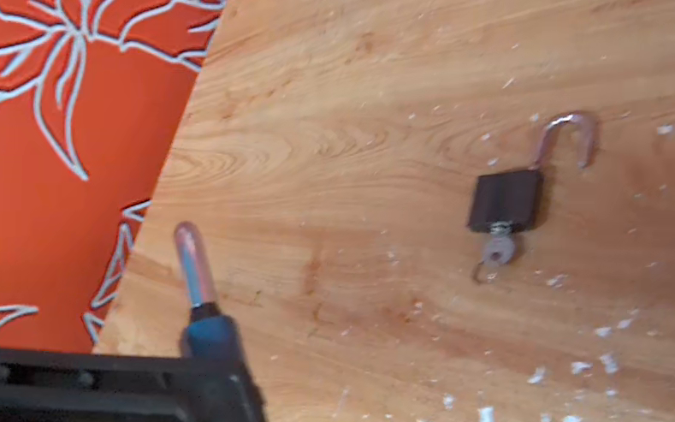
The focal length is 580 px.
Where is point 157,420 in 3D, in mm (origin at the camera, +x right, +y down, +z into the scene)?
(-35, 38, 104)

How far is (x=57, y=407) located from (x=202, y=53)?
2.404ft

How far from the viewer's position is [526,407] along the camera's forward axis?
0.943 ft

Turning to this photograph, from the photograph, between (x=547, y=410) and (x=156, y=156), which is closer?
(x=547, y=410)

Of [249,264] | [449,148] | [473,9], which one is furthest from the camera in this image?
[249,264]

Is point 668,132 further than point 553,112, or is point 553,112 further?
point 553,112

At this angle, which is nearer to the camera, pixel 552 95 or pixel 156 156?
pixel 552 95

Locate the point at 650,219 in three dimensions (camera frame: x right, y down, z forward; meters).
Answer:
(0.130, 0.007, 0.294)

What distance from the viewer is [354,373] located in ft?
1.178

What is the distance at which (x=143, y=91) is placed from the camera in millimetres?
717

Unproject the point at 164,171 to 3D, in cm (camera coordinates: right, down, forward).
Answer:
(-20.9, -4.5, 67.5)

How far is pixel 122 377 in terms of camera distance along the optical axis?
0.100m

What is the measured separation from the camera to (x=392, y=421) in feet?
1.076

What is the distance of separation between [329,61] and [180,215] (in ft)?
0.705

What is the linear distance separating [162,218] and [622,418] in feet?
1.599

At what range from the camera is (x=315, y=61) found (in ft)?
1.759

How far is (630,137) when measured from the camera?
31.7 centimetres

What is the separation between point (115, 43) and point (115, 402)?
677 mm

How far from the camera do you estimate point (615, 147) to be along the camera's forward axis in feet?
1.048

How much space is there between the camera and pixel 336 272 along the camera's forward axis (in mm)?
408

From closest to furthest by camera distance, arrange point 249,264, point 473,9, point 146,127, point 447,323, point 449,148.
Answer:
point 447,323, point 449,148, point 473,9, point 249,264, point 146,127

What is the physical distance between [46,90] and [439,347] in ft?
1.760

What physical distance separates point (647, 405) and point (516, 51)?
205 millimetres
